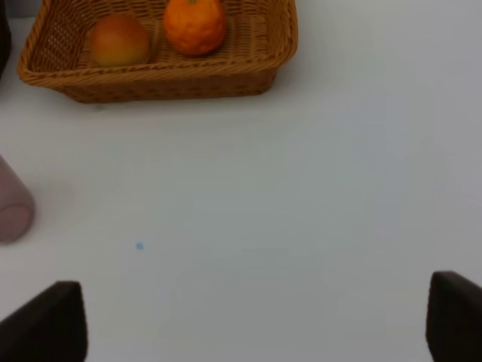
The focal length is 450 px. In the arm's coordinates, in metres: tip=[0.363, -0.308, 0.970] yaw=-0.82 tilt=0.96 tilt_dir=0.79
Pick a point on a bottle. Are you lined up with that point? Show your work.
Bottle: pixel (17, 205)
Going straight down, the gripper lands: below the picture
Offset right in the picture ≈ -0.220 m
Offset up in the picture ≈ 0.171 m
Picture right, in the arm's axes = (cos(yaw), sin(yaw)) = (cos(-0.82), sin(-0.82)) = (0.682, -0.731)
Picture up, in the arm's axes = (-sin(yaw), cos(yaw)) = (0.731, 0.682)
Move = offset right × picture right + offset up × picture up = -0.220 × (0.682, -0.731) + 0.171 × (0.731, 0.682) = (-0.025, 0.277) m
New position = tip + move = (0.363, -0.308) + (-0.025, 0.277) = (0.338, -0.031) m
Distance to move = √((-0.025)² + 0.277²) = 0.278 m
Lined up (within 0.02 m)? 0.278 ≥ 0.02, so no
